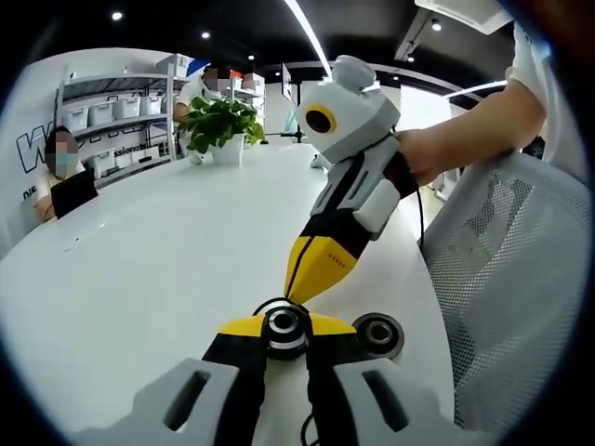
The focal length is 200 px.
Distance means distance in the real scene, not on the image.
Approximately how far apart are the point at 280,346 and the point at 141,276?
7.01 inches

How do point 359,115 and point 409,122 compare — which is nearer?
point 359,115

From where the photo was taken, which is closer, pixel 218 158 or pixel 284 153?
pixel 218 158

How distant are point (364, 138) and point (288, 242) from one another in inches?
6.16

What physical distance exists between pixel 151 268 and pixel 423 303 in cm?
29.8

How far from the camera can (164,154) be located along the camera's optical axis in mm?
2173

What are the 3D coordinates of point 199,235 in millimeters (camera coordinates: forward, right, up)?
(257, -134, -13)

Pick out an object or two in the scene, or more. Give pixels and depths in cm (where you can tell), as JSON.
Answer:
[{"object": "black rubber ring", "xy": [261, 305]}, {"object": "metal wheel", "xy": [286, 325], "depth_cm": 12.0}]

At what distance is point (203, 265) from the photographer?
200mm

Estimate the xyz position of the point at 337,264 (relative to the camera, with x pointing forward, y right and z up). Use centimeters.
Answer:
(11.6, 2.7, -2.3)

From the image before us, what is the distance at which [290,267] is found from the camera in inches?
5.52

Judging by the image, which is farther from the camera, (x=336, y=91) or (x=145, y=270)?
(x=145, y=270)

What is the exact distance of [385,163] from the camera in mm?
116

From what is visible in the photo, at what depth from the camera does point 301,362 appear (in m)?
0.11

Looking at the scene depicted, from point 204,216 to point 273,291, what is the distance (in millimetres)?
210

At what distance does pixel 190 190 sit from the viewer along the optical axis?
0.45m

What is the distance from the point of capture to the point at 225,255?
220mm

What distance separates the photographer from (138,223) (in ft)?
0.93
